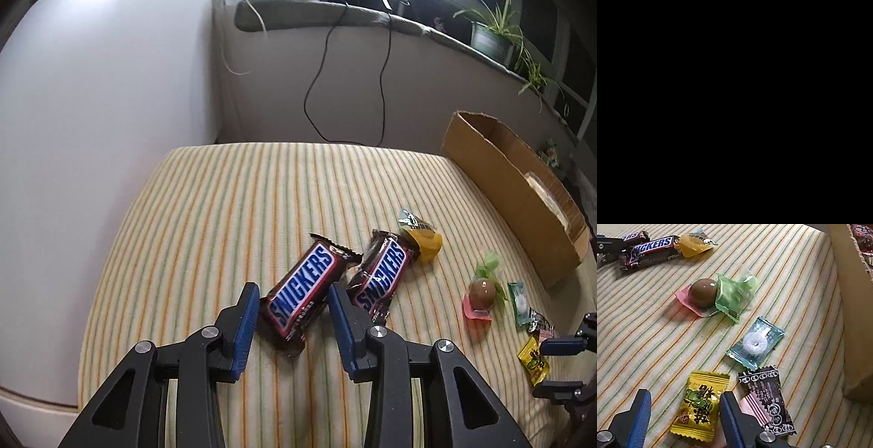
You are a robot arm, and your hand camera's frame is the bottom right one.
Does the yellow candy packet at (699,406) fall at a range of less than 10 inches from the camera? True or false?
True
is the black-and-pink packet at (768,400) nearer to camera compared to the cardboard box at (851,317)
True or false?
True
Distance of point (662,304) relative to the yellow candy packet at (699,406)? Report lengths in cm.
The yellow candy packet at (699,406) and point (662,304) are 10.2 centimeters apart.
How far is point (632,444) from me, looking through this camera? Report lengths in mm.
In this image, the depth of point (632,444) is roughly 67 millimeters.
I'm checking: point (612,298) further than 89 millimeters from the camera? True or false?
True
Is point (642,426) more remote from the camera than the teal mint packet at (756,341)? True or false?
False
